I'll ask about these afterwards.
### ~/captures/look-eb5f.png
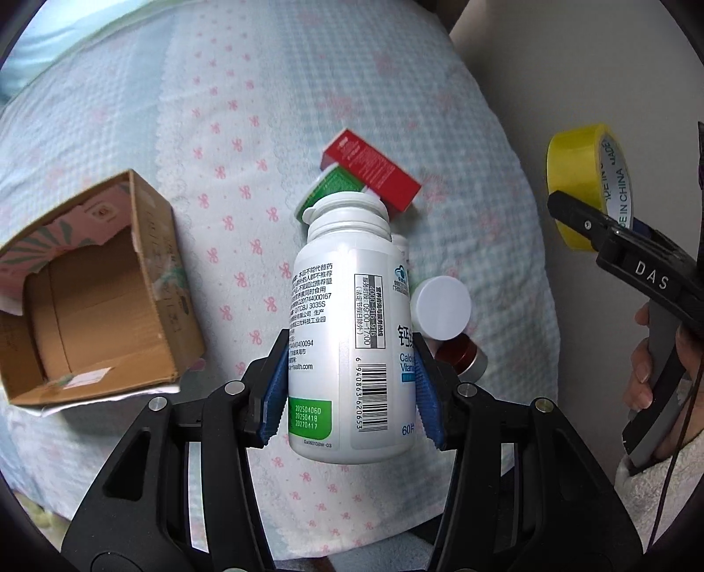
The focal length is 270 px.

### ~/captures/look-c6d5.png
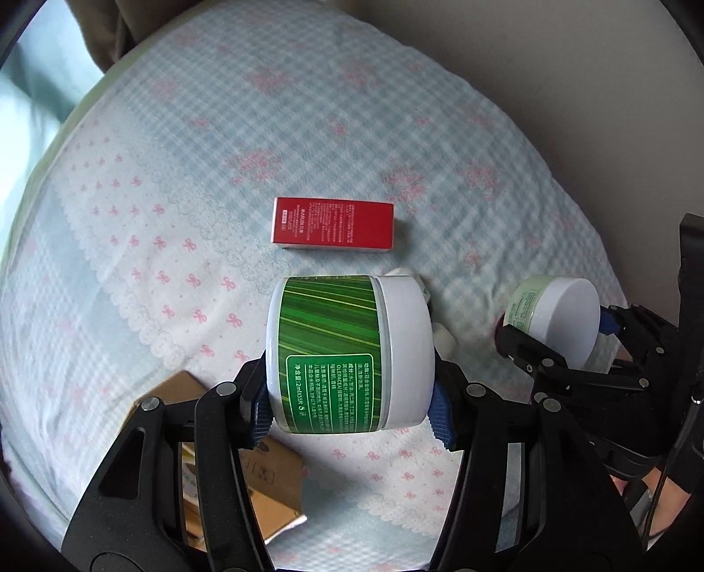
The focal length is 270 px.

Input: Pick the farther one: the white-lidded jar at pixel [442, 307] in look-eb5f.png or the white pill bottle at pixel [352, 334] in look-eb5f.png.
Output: From the camera's viewpoint, the farther of the white-lidded jar at pixel [442, 307] in look-eb5f.png and the white pill bottle at pixel [352, 334] in look-eb5f.png is the white-lidded jar.
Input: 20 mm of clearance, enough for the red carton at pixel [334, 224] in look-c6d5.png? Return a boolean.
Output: false
